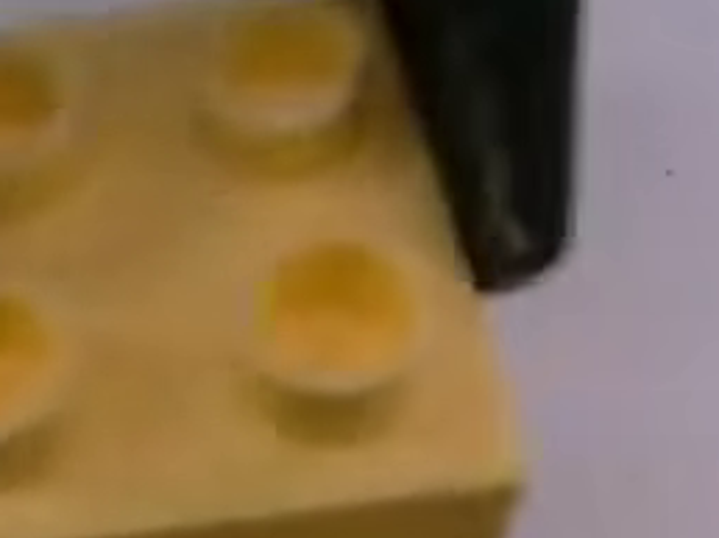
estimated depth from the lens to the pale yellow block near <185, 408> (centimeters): 5.3
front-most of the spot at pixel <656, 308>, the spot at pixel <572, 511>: spot at pixel <572, 511>
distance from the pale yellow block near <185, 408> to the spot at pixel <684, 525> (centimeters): 8.8
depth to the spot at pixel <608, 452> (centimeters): 13.2
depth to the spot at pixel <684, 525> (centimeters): 12.5
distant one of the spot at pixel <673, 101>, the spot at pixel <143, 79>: spot at pixel <673, 101>
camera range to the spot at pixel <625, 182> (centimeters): 16.2
